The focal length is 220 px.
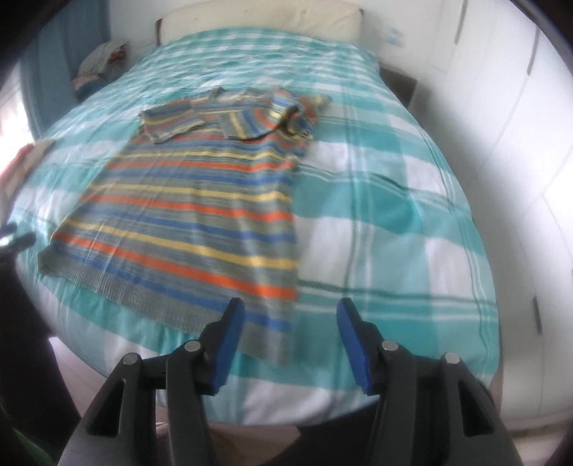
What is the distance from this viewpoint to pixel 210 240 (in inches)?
8.82

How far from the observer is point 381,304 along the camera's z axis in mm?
204

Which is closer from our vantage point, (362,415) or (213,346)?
(213,346)

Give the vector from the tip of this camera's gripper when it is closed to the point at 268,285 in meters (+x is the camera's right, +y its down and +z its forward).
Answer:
(-0.022, 0.000, 0.078)

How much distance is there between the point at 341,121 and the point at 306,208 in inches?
9.82

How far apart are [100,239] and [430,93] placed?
6.601 ft

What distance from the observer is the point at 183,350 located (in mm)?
69

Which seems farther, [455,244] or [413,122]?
[413,122]

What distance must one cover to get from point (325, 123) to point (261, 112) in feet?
0.423

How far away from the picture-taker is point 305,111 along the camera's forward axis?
0.348 metres

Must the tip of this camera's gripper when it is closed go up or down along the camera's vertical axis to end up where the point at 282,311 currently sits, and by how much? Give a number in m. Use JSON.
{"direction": "down", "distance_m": 0.023}

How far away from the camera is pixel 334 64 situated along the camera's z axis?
750 mm

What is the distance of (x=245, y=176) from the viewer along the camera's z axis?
10.90 inches

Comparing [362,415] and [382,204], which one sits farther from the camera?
[382,204]

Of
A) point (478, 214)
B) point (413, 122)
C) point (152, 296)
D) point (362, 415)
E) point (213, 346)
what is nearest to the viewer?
point (213, 346)

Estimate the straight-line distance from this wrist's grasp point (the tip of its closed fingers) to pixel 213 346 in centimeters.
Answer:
6.2

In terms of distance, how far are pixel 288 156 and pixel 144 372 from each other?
30.1 cm

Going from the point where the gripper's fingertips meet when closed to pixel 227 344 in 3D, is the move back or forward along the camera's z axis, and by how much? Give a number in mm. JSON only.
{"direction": "back", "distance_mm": 48}

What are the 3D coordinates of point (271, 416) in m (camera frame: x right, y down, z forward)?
(-0.017, 0.151, 0.154)

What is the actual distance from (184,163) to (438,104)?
1.706 m

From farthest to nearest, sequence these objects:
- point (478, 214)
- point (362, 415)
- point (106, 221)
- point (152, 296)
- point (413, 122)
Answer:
point (478, 214) > point (413, 122) > point (106, 221) > point (152, 296) > point (362, 415)

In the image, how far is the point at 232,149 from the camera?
310 mm

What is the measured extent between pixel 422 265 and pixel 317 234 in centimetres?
12.9

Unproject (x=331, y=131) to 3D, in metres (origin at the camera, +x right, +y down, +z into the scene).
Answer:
(0.076, -0.209, 0.358)

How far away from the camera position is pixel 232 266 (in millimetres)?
214

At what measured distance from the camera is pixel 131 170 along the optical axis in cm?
28.1

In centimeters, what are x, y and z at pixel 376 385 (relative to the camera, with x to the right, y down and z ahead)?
(3.0, 4.8, 6.2)
